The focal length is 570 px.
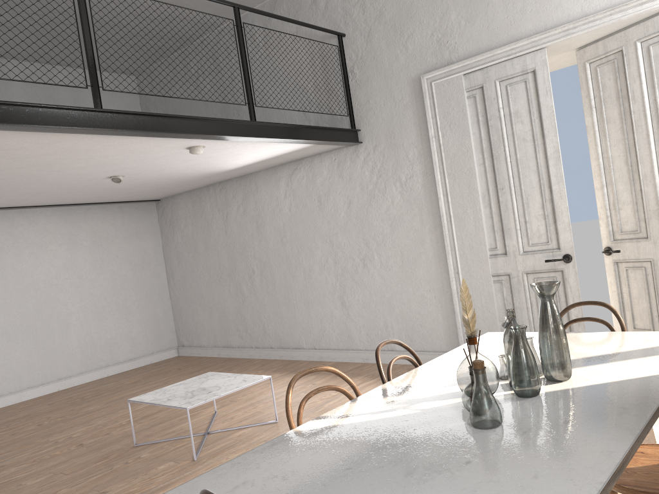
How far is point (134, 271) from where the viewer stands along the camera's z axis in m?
8.60

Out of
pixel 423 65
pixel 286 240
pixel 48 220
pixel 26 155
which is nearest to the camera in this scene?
pixel 26 155

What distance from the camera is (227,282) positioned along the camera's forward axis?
8.03 meters

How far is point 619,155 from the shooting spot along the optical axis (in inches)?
193

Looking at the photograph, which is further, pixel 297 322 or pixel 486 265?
pixel 297 322

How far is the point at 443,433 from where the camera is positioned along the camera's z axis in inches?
72.8

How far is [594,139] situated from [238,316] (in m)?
5.01

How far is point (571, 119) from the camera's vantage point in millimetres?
42668

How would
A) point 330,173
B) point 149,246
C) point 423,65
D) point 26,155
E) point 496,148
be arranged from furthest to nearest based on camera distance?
point 149,246, point 330,173, point 423,65, point 496,148, point 26,155

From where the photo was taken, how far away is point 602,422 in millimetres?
1736

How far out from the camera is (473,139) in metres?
5.45

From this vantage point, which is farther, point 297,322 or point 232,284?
point 232,284

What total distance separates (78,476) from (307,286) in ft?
11.4

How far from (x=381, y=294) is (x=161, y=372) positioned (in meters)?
3.43

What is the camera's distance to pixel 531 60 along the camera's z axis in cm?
499

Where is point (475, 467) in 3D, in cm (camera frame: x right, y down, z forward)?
(40, 59, 156)

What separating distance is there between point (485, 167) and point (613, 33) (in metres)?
1.51

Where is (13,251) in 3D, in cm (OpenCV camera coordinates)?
(-407, -1, 735)

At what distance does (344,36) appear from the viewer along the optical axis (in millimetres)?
6217

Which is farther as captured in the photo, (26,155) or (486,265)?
(486,265)

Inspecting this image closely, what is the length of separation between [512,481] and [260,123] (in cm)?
421

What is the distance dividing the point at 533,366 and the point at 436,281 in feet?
12.5

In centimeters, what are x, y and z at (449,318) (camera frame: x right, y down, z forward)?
(122, 68, 579)
